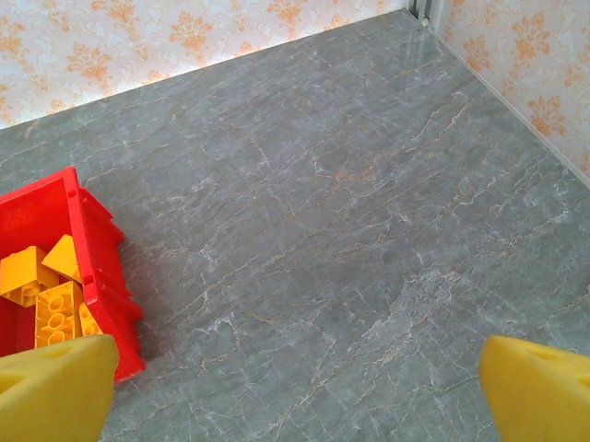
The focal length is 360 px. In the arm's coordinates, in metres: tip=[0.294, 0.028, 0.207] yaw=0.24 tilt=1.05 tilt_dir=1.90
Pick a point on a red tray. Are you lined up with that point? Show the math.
Red tray: pixel (52, 207)
Spot straight below the gripper: (342, 418)
Gap right in the picture ≈ -0.245 m
Gap up in the picture ≈ 0.164 m
Picture right, in the arm's axes = (cos(yaw), sin(yaw)) = (cos(0.24), sin(0.24)) = (0.971, 0.238)
Picture up, in the arm's axes = (-sin(yaw), cos(yaw)) = (-0.238, 0.971)
Move = gap right · picture right + gap up · picture up = -0.245 · (0.971, 0.238) + 0.164 · (-0.238, 0.971) = (-0.277, 0.101) m
New position = tip + move = (0.294, 0.028) + (-0.277, 0.101) = (0.017, 0.129) m
Distance to move = √((-0.277)² + 0.101²) = 0.295 m
Lined up (within 0.02 m)? 0.295 ≥ 0.02, so no
